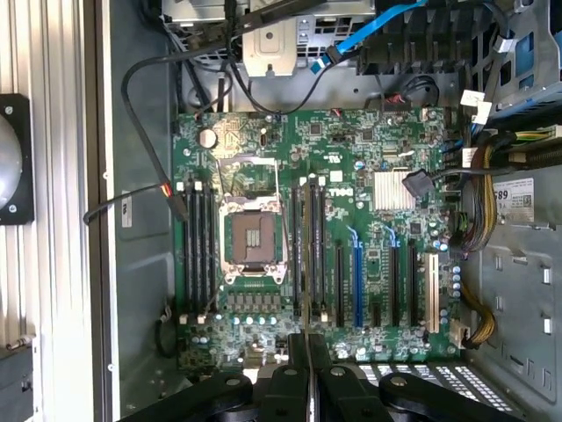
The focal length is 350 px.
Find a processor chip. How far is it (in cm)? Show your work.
Pixel: (252, 228)
Endpoints: (253, 212), (253, 265)
Apparent size = 265 - 212 = 53 px
Real size ≈ 6.0 cm
Distance from the camera = focal length * real size / apparent size = 350 * 6.0 / 53 = 39.6 cm
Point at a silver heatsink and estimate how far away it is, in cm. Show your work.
Pixel: (391, 195)
Endpoints: (394, 171), (394, 209)
Apparent size = 209 - 171 = 38 px
Real size ≈ 4.2 cm
Distance from the camera = focal length * real size / apparent size = 350 * 4.2 / 38 = 38.7 cm
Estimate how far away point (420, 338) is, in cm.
39.3
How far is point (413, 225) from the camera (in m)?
0.391
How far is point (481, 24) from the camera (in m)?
0.311
